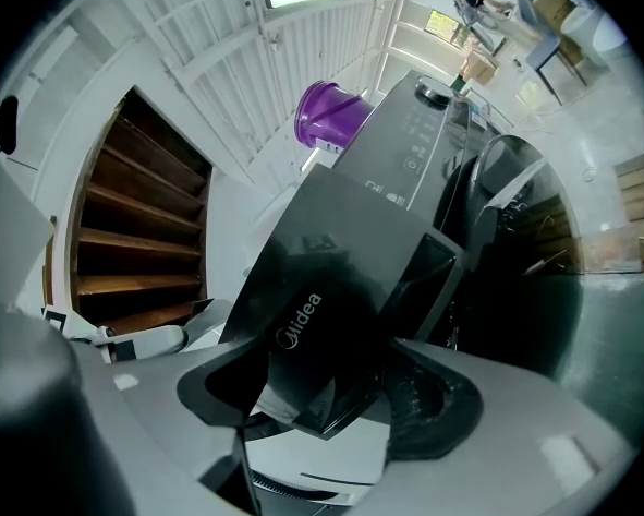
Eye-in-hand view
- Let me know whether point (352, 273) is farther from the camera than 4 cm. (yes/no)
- Yes
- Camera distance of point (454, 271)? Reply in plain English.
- Its depth is about 7.8 cm.
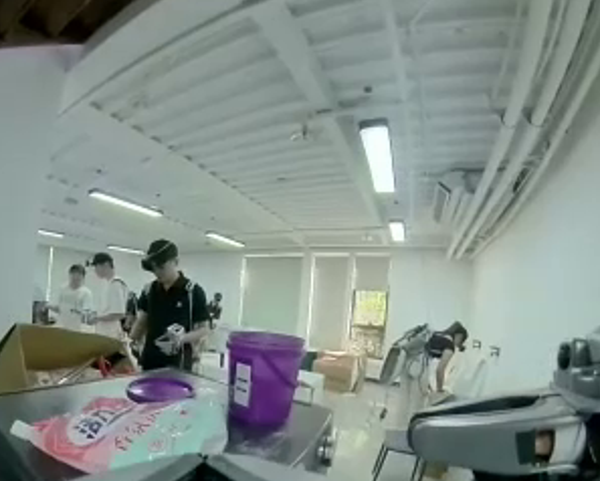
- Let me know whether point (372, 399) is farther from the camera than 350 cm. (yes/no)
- Yes
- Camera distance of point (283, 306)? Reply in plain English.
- Its depth is about 462.9 cm.
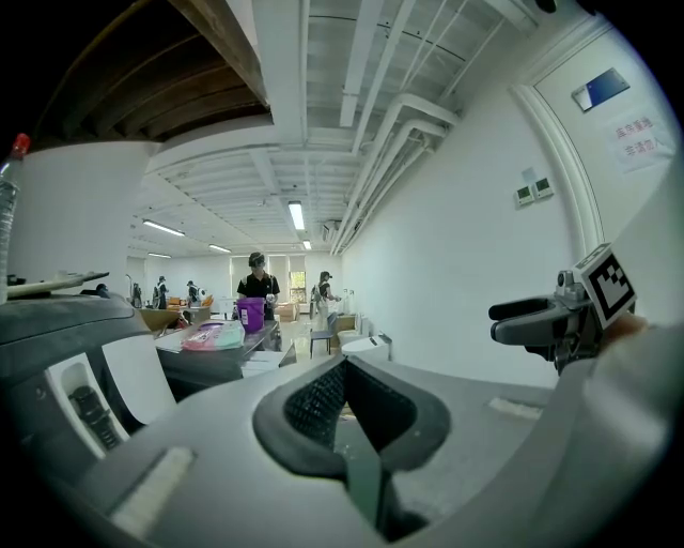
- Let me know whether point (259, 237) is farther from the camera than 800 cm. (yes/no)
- No
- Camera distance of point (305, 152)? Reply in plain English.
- Its depth is about 120.8 cm.
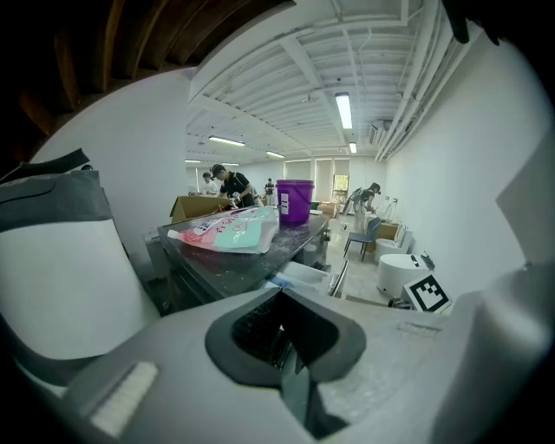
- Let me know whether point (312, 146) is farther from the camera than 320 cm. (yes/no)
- Yes
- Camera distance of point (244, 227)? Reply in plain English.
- Its depth is about 25.2 cm.
